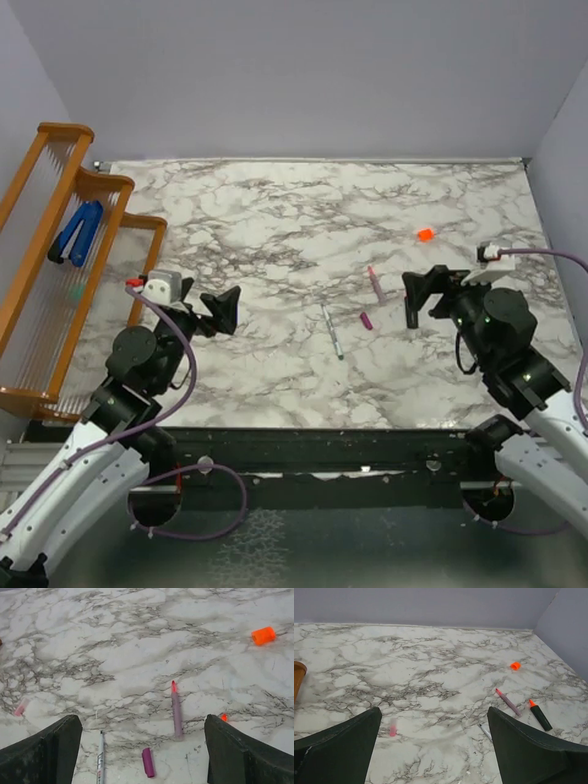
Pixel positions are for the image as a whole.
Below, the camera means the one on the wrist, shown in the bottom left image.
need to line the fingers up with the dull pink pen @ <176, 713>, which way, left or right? right
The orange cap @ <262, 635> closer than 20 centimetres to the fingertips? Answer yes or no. no
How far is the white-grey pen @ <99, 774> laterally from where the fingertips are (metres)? left 0.074 metres
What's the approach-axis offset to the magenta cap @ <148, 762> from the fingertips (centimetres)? about 7.0 centimetres
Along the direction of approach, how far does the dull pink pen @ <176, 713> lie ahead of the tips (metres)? about 0.141 metres
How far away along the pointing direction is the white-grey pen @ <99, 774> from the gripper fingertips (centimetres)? about 6.4 centimetres
